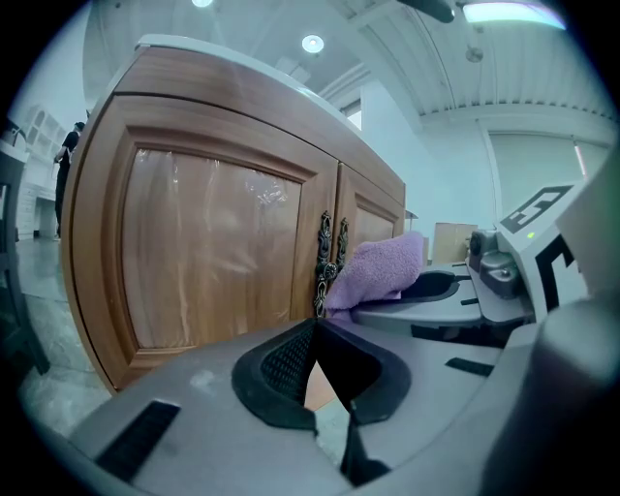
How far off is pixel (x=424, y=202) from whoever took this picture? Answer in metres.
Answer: Roughly 1.842 m.
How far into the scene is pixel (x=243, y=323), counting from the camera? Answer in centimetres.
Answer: The camera is 13.7 cm from pixel (x=243, y=323).
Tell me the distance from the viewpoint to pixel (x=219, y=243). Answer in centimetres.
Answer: It's about 11.9 cm away.
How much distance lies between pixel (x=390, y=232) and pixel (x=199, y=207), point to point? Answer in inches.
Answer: About 14.4 in apart.
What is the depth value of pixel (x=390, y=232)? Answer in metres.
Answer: About 0.331 m from the camera.
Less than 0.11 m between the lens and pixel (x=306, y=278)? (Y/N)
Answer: N
